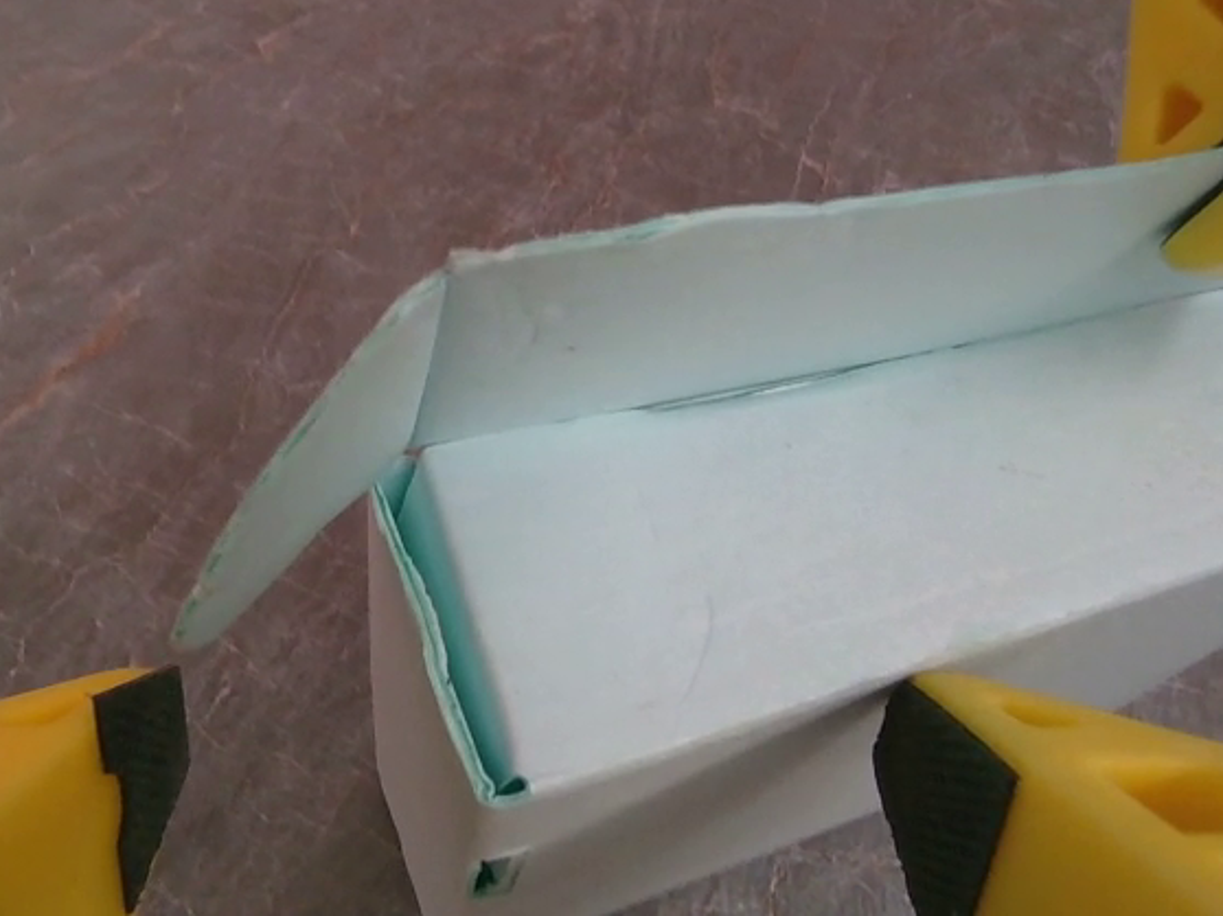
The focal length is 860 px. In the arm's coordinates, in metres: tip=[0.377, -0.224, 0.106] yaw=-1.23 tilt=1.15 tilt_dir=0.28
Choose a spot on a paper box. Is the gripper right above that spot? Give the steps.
Paper box: pixel (713, 472)
Spot straight below the gripper: (535, 711)
Error right in the image ≈ 0.019 m
Error up in the image ≈ 0.023 m
Image right, in the arm's axes = (cos(yaw), sin(yaw)) = (cos(-1.23), sin(-1.23)) = (0.334, -0.942)
Image up, in the arm's axes = (-sin(yaw), cos(yaw)) = (0.942, 0.334)
Move = error right × image right + error up × image up = 0.019 × (0.334, -0.942) + 0.023 × (0.942, 0.334) = (0.028, -0.010) m
Goal = tip + move = (0.377, -0.224) + (0.028, -0.010) = (0.405, -0.234) m
Distance to move = √(0.028² + (-0.010)²) = 0.030 m
Lined up (within 0.02 m)? 0.030 ≥ 0.02, so no
